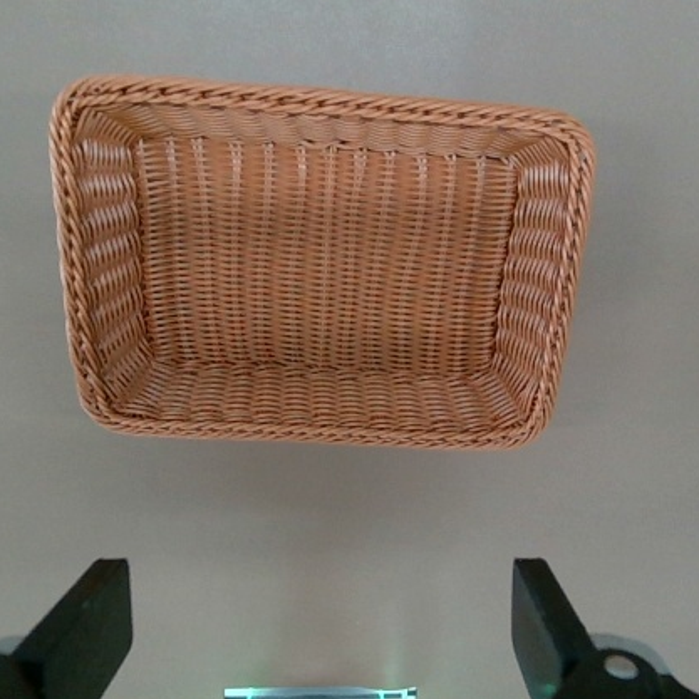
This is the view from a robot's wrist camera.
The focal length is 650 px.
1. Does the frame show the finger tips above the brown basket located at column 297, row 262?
No.
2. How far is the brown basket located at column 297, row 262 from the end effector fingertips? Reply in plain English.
The gap from the gripper tips to the brown basket located at column 297, row 262 is around 344 mm.
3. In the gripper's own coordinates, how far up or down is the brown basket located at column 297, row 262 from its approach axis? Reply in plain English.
The gripper's vertical error to the brown basket located at column 297, row 262, expressed in its own frame, is 82 mm up.
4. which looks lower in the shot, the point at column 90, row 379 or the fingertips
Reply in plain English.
In the shot, the fingertips appear lower than the point at column 90, row 379.
